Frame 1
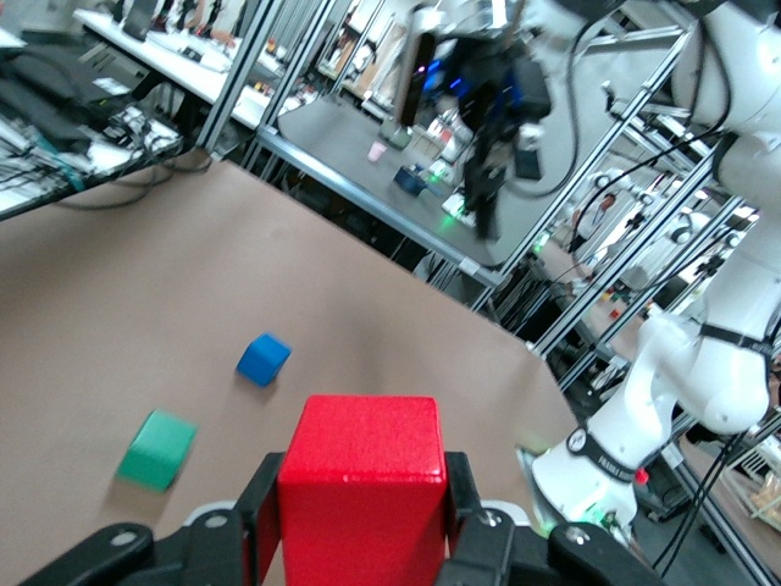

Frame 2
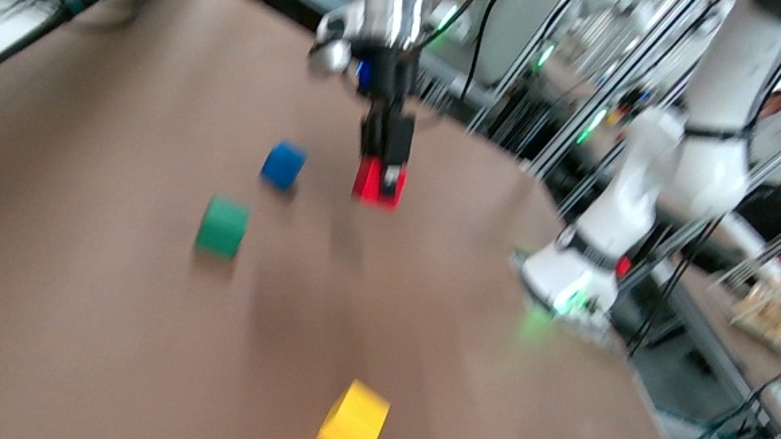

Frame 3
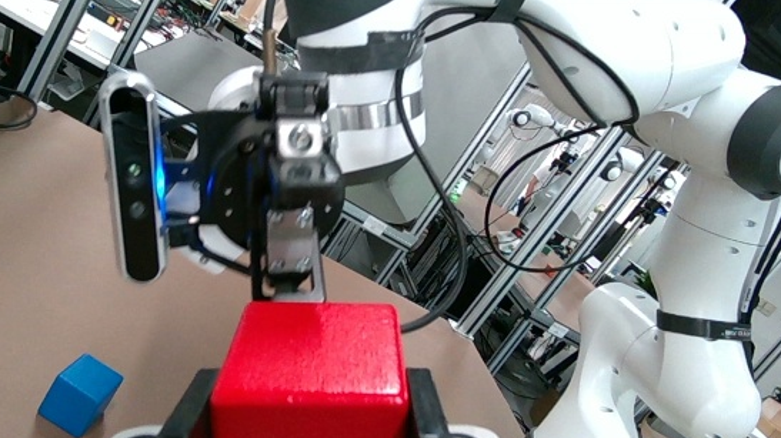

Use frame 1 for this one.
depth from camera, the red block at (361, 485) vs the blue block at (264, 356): closer
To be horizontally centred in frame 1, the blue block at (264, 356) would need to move right.
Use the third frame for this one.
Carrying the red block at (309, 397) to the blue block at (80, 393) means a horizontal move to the left in the frame.
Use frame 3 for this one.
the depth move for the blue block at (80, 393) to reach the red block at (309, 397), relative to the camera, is closer
